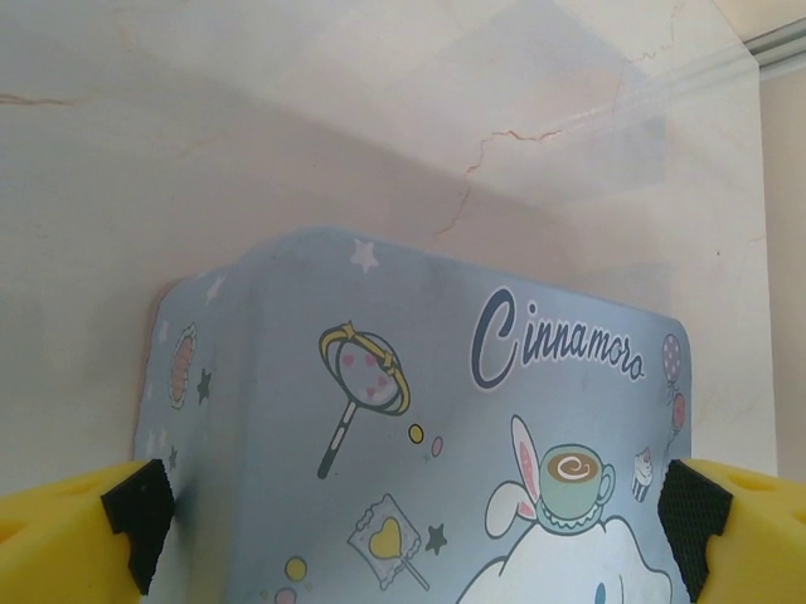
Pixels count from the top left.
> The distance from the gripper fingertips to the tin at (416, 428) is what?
About 10 mm
